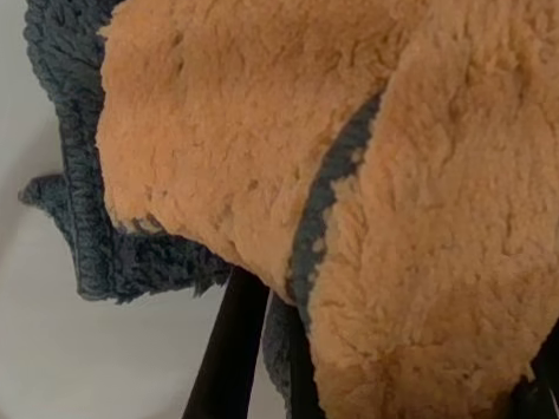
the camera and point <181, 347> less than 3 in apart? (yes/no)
No.
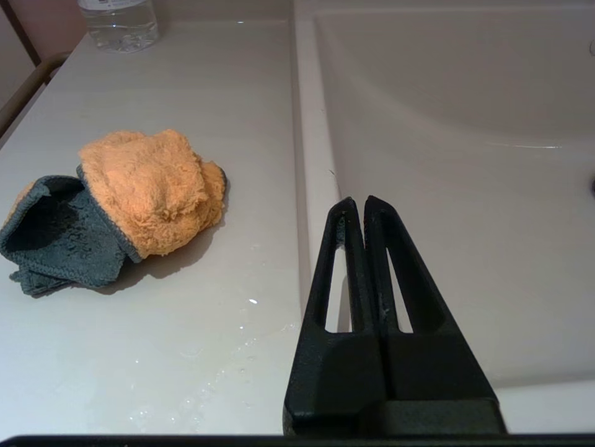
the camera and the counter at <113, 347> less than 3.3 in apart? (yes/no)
No.
